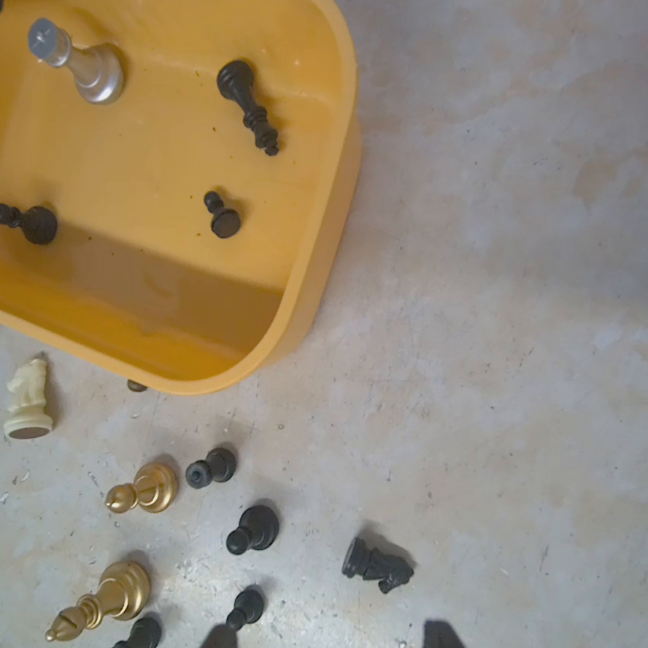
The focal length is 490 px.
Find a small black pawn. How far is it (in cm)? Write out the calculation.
Location: (255, 534)
Edges: (239, 555), (270, 509)
Span in the image = √((270 - 239)² + (555 - 509)²) = 55 px
Actual span ≈ 2.8 cm
Distance = focal length × actual span / span in the image = 490 × 2.8 / 55 = 24.9 cm
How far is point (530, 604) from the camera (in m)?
0.221
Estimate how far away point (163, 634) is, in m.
0.271
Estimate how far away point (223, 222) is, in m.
0.253
